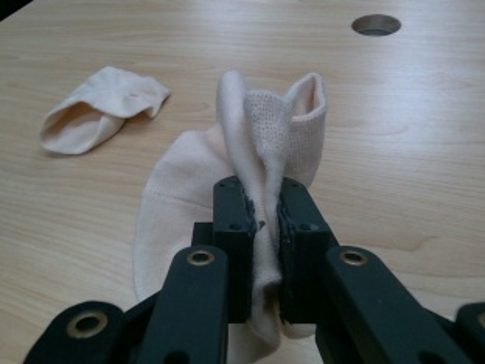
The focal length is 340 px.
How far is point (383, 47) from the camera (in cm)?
33.3
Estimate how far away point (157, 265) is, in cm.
12.8
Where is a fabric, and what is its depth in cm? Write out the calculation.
Position in the image: (118, 94)
Opposite edges: (40, 138), (153, 80)
Size in pixels = sqrt((153 - 40)**2 + (138 - 80)**2) = 127 px
True size ~ 11.5 cm
Distance = focal length * true size / size in pixels = 340 * 11.5 / 127 = 30.8 cm
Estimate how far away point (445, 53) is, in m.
0.31
